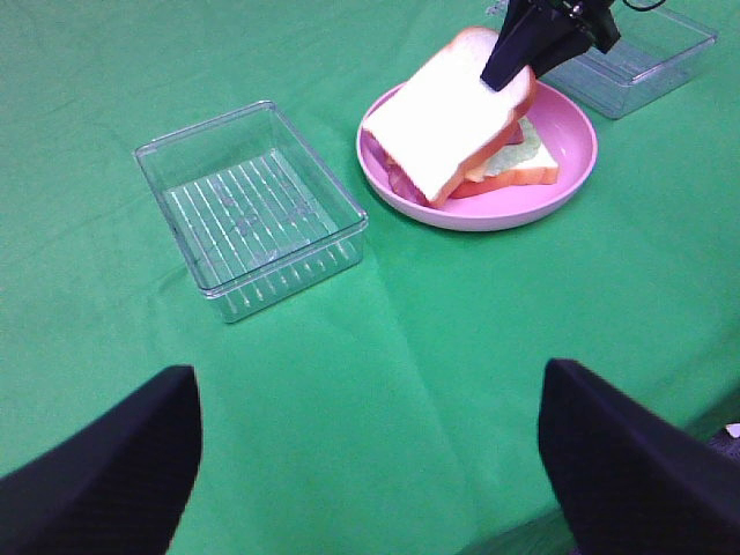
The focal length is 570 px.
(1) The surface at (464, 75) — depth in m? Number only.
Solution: 0.473
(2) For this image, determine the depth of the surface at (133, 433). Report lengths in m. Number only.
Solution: 0.089
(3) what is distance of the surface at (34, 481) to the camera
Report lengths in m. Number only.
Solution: 0.076
